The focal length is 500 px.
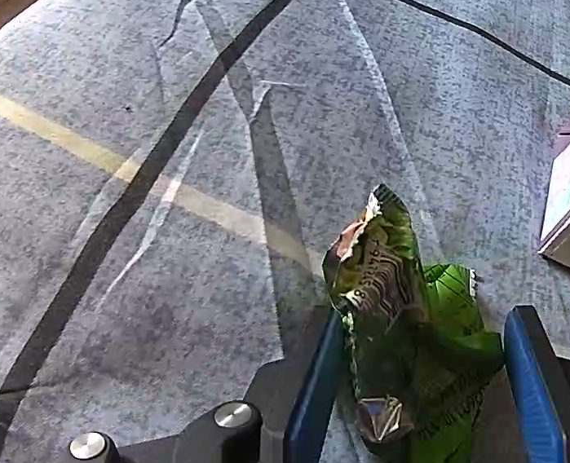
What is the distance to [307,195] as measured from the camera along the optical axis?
151mm

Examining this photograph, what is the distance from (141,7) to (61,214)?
9.8 cm

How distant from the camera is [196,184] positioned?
0.146 m

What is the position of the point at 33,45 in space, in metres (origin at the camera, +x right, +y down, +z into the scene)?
(-0.102, -0.066, 0.166)

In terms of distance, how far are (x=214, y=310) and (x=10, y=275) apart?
0.058 metres

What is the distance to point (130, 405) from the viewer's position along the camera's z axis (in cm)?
11.0

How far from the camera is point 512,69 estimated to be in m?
0.210

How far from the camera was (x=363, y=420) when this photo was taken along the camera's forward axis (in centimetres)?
10.7

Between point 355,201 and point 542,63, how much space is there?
5.99 inches

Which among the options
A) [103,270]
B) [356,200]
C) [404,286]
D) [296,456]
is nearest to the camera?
[296,456]

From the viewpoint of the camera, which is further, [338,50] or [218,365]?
[338,50]

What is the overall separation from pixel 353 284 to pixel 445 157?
0.283 feet

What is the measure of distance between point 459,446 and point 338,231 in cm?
6.9

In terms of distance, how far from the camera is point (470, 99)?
0.619 ft

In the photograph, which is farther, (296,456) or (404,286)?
(404,286)

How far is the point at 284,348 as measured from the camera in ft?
0.407

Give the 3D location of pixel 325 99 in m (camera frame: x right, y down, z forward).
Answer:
(0.013, -0.046, 0.173)

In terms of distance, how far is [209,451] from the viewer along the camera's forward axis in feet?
0.247

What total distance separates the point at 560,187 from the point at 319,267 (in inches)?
3.57

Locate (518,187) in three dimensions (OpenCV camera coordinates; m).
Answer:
(0.084, -0.015, 0.167)

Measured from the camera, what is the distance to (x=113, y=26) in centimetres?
17.6

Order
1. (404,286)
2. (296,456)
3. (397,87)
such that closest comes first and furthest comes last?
(296,456) < (404,286) < (397,87)
